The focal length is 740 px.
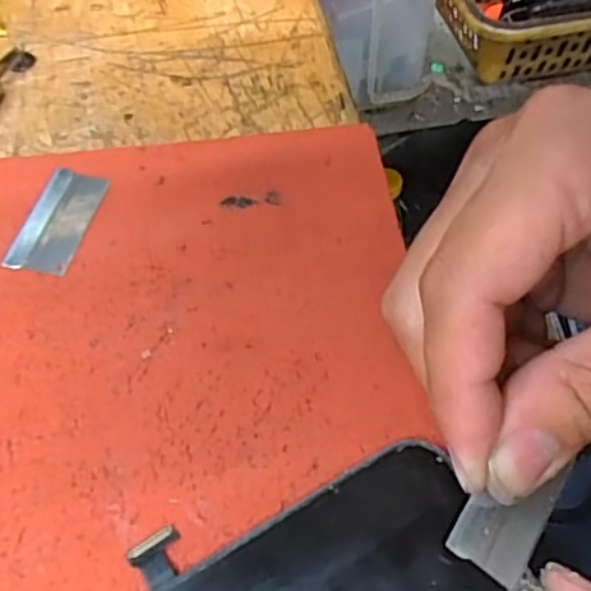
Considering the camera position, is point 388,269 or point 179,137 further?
point 179,137

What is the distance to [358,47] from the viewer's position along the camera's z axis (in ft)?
1.545

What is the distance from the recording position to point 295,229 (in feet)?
0.741

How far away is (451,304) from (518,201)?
1.05 inches

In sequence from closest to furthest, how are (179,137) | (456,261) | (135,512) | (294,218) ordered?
(456,261), (135,512), (294,218), (179,137)

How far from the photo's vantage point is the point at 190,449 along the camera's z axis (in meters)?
0.188

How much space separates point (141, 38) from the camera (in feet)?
0.937

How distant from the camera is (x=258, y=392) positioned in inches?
7.71

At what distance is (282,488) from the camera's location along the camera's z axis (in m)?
0.182

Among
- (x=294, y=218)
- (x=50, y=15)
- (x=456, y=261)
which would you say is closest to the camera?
(x=456, y=261)

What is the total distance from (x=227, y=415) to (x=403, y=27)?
1.181 feet

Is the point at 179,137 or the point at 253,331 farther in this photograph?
the point at 179,137

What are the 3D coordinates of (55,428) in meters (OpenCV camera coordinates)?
(-0.060, 0.033, 0.191)

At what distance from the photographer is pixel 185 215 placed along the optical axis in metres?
0.228

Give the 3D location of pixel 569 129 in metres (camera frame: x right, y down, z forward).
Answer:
(0.060, -0.036, 0.157)

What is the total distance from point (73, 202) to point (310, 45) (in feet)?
0.374

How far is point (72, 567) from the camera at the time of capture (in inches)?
6.81

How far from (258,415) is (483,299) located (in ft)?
0.222

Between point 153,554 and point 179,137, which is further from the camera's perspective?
point 179,137

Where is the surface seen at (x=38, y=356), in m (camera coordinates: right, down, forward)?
(-0.068, 0.016, 0.202)

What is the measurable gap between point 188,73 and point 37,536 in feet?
0.560

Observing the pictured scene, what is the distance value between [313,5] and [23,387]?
0.623 feet

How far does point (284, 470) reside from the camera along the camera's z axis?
18.4cm
